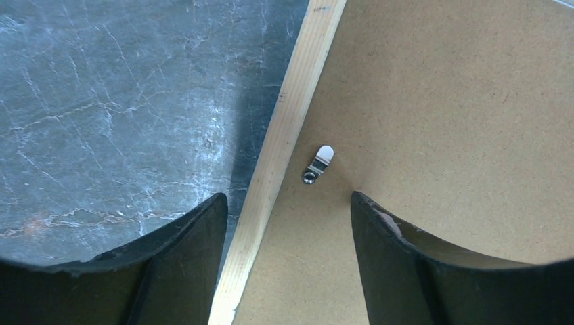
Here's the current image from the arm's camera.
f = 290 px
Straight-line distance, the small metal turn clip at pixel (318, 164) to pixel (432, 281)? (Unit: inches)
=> 3.6
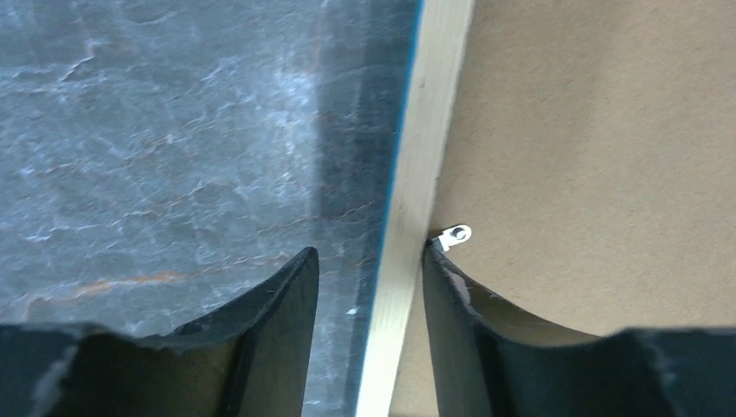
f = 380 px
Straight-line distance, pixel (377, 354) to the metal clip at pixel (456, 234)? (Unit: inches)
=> 2.8
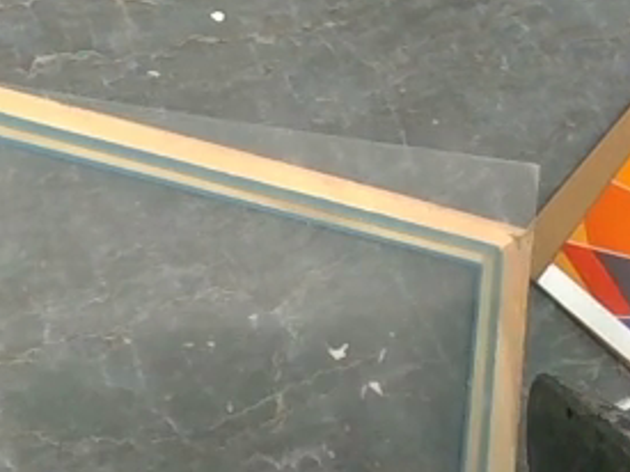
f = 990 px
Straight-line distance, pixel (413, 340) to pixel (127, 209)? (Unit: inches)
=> 6.3
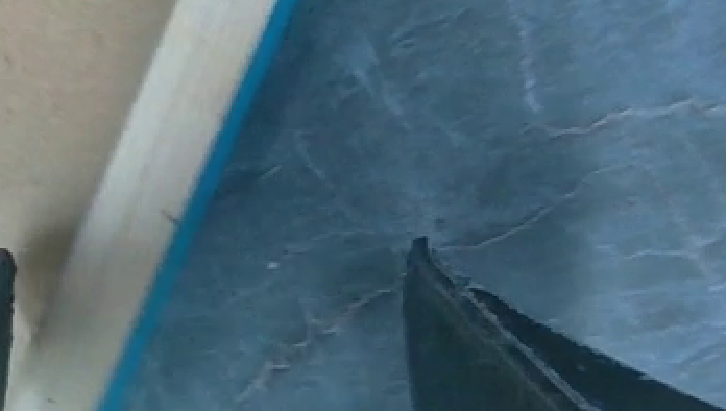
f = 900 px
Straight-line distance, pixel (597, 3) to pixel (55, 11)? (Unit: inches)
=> 3.7
